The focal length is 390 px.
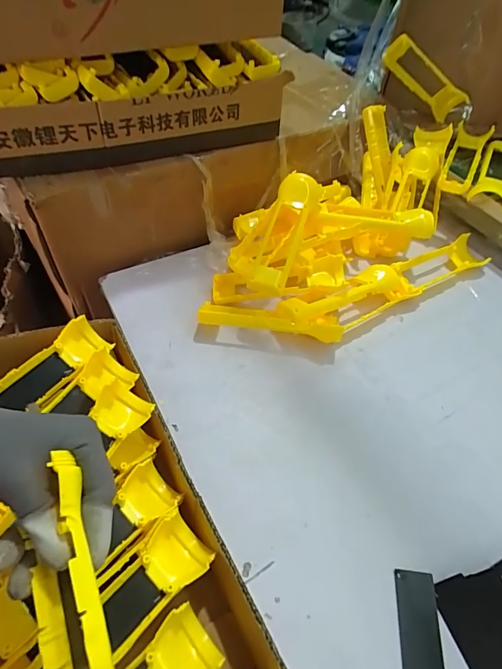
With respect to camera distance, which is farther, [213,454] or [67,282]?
[67,282]

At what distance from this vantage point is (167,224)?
0.507 meters

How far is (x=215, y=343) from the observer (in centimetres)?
45.5

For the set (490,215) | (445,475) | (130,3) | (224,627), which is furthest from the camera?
(490,215)

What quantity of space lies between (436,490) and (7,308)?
1.905 feet

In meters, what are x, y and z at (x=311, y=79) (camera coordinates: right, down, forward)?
(0.105, -0.440, 0.672)

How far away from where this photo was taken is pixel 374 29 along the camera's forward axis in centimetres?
56.4

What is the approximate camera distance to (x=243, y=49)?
50.3 cm

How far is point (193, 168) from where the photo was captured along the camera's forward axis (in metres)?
0.487

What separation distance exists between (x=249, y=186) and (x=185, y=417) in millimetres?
346

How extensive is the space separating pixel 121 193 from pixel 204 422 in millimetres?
282

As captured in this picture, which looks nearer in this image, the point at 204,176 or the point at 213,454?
the point at 213,454

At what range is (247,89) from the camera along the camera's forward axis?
46.6 centimetres

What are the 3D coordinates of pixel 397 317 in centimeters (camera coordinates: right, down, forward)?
(19.0, -2.2, 50.5)

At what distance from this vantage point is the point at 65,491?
0.734 ft

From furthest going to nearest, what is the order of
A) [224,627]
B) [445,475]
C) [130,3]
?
[130,3] > [445,475] > [224,627]

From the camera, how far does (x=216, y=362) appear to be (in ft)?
1.437

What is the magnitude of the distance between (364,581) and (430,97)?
0.710 meters

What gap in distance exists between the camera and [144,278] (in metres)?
0.520

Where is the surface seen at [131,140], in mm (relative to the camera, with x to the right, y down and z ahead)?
(-136, -221, 444)

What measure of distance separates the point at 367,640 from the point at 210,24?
23.16 inches

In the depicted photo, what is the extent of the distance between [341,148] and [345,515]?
0.509 meters
